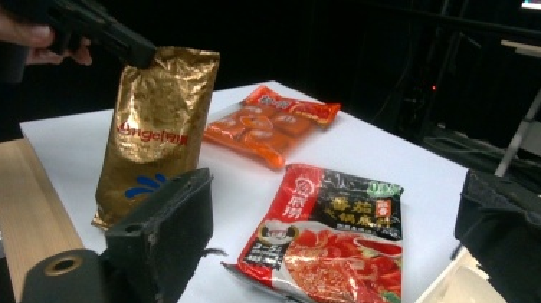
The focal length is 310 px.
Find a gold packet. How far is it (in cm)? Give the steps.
Position in the image: (163, 104)
Edge pixels: (111, 130), (199, 149)
Apparent size = sqrt((199 - 111)^2 + (149 - 130)^2) = 90 px
Actual size: about 8.2 cm
Distance = focal length * actual size / apparent size = 310 * 8.2 / 90 = 28.2 cm
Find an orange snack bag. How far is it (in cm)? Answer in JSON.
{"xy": [266, 124], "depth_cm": 51.5}
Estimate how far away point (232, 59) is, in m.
1.407
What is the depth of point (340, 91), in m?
1.641
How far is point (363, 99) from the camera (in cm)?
163.7
